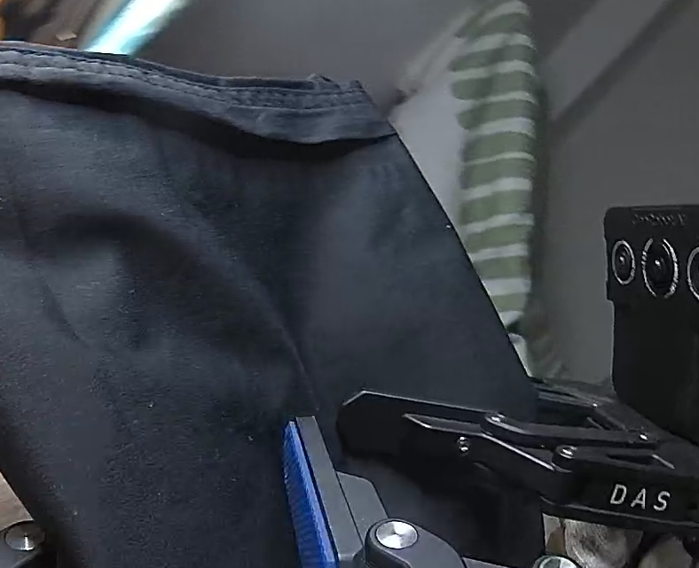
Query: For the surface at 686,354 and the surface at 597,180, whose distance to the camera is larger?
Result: The surface at 597,180
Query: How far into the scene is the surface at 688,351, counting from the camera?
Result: Around 15.1 cm
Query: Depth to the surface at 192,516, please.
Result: Around 10.2 cm
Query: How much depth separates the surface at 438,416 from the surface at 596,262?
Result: Around 114.4 cm
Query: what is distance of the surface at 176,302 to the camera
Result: Around 11.9 cm
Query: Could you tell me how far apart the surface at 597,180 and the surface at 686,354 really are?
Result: Around 128.8 cm
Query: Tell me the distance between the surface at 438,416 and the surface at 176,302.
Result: Around 8.5 cm
